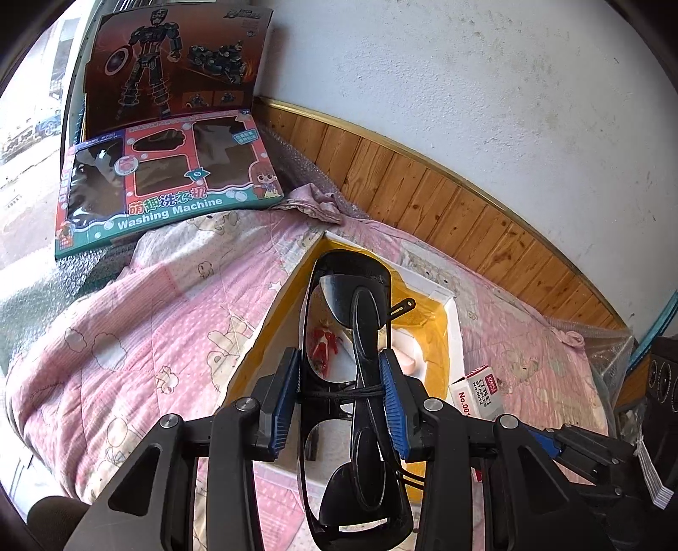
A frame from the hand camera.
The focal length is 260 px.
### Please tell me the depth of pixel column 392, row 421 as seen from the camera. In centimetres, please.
8.2 centimetres

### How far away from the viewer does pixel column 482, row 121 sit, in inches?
18.2 inches

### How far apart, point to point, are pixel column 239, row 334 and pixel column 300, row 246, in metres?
0.245 metres

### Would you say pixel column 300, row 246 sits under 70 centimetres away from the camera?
Yes

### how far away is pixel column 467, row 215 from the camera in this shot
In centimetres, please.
61.7 centimetres

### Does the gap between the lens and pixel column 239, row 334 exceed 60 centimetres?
No

